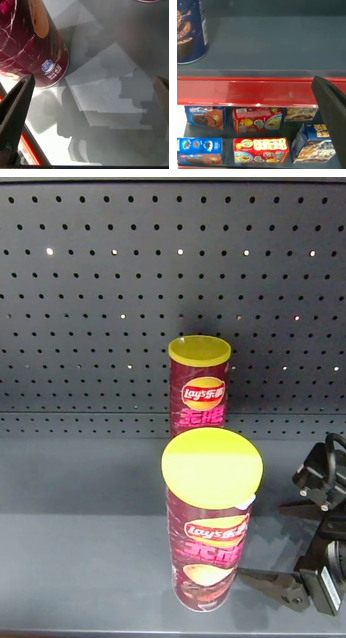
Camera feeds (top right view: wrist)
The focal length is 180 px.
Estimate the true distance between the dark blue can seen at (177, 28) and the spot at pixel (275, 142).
Around 40.4 centimeters.

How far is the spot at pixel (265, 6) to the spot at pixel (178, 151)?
Approximately 40.8 centimeters.

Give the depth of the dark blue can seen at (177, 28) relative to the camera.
I'd say 17.8 centimeters.

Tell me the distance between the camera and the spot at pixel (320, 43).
The depth is 26.4 centimeters.

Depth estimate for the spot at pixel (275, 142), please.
About 49.4 centimeters from the camera.

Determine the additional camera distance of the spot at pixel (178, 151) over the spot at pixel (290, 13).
Looks like 11.9 centimeters.

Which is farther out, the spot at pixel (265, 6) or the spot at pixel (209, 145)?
The spot at pixel (209, 145) is further away.

